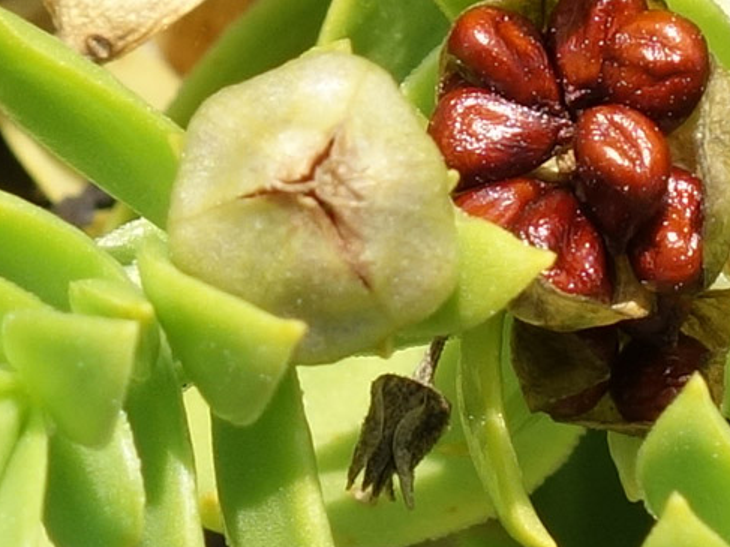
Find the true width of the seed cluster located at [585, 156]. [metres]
0.008 m
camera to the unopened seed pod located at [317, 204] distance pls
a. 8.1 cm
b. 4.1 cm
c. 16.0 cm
a.
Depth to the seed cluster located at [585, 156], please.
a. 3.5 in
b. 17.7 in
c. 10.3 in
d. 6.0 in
a.
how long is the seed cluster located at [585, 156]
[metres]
0.012 m
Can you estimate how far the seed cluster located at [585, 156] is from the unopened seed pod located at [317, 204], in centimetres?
1.0 cm
